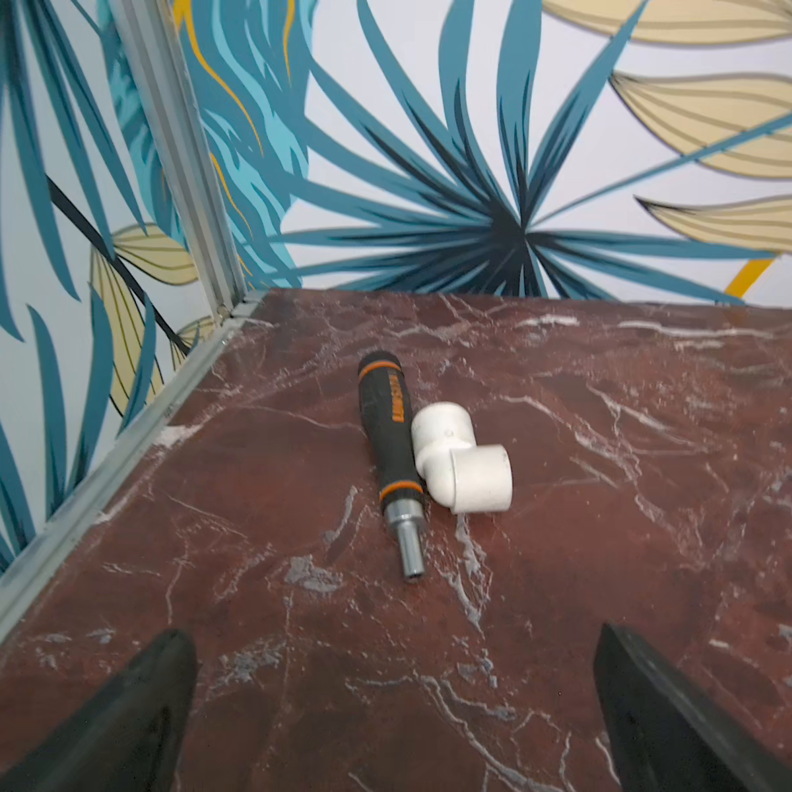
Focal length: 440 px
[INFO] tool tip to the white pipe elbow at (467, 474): 14.8 centimeters
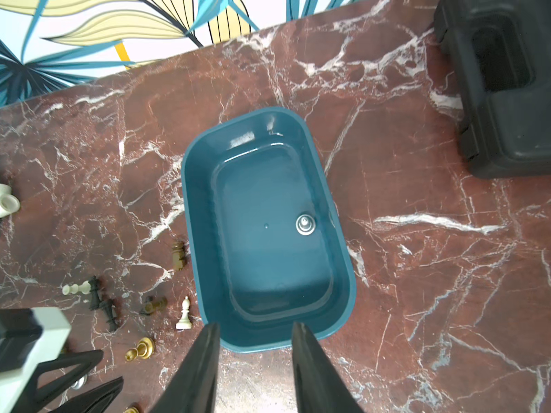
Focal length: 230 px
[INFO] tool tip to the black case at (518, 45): 37.1 centimeters
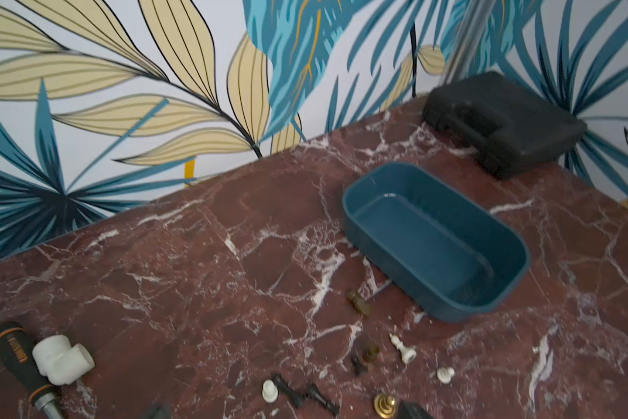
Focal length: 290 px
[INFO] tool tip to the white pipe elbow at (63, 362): 37.7 centimeters
